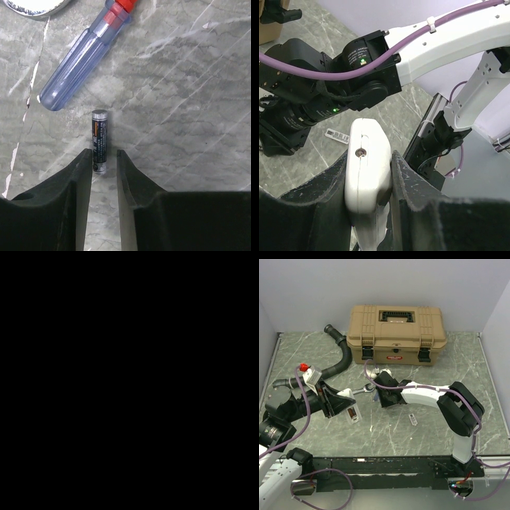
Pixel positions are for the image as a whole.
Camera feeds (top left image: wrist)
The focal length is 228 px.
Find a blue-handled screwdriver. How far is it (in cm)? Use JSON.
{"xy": [81, 60], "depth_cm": 12.4}
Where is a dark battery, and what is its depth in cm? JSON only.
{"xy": [99, 141], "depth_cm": 14.4}
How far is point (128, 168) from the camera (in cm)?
10.5
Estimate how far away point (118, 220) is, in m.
0.172
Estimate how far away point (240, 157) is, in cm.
14.6
